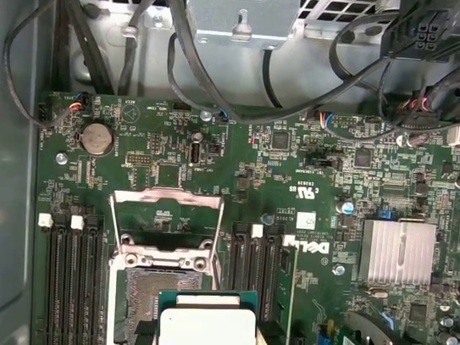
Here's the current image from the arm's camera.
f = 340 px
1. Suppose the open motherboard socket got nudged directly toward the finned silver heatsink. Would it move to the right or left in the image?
right
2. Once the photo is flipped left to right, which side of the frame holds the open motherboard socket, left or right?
right
